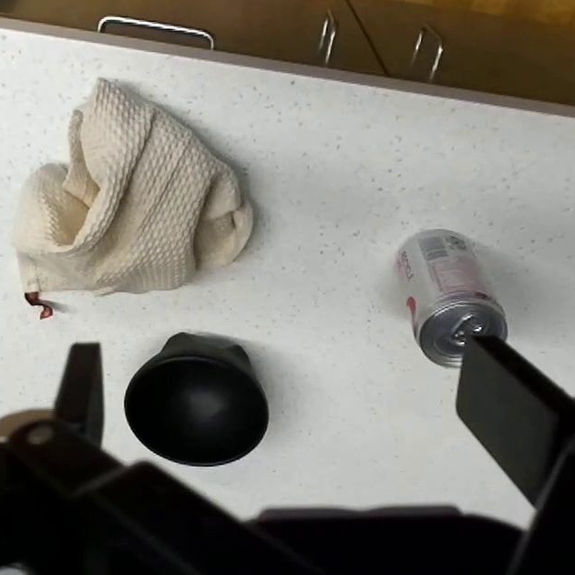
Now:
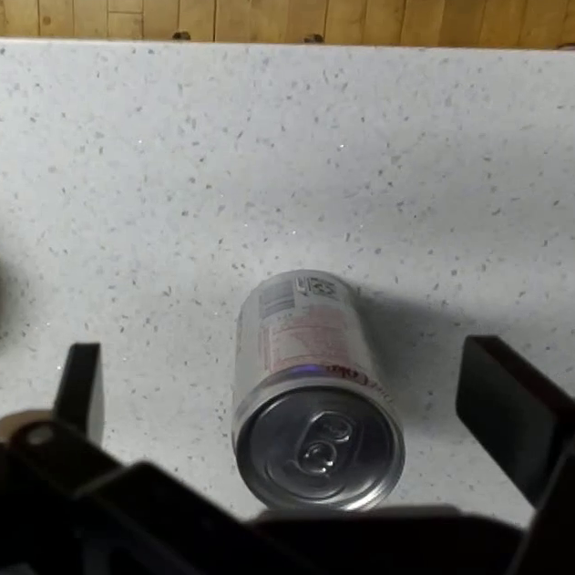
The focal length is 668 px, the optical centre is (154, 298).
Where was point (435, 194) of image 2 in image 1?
[532, 196]
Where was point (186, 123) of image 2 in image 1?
[395, 137]
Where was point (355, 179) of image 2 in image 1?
[488, 182]
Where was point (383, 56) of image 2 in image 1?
[522, 115]
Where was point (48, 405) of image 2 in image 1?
[261, 293]
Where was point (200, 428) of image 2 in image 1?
[354, 315]
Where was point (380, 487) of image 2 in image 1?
hidden
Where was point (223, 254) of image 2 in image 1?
[397, 215]
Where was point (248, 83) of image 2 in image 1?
[439, 120]
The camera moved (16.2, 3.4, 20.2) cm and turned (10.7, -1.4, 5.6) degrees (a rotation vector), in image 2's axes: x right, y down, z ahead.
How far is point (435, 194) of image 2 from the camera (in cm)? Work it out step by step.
Match in image 1: (532, 196)
Lens distortion: small
With the camera's turn undone = (532, 196) rotated by (-10.7, 1.4, -5.6) degrees = (542, 284)
Shift in x = 542 − 435 = 107 px
Pixels from centre = 542 − 154 = 388 px
Depth = (focal length × move right − pixels from centre × move ahead) / shift = (668 × 16.2 − 388 × 20.2) / 107 = (10821.6 − 7837.6) / 107 = 2984 / 107 = 27.9 cm
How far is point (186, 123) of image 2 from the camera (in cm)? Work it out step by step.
Match in image 1: (395, 137)
Lens distortion: small
With the camera's turn undone = (395, 137) rotated by (-10.7, 1.4, -5.6) degrees = (396, 241)
Shift in x = 396 − 186 = 210 px
Pixels from centre = 396 − 154 = 242 px
Depth = (focal length × move right − pixels from centre × move ahead) / shift = (668 × 16.2 − 242 × 20.2) / 210 = (10821.6 − 4888.4) / 210 = 5933.2 / 210 = 28.3 cm
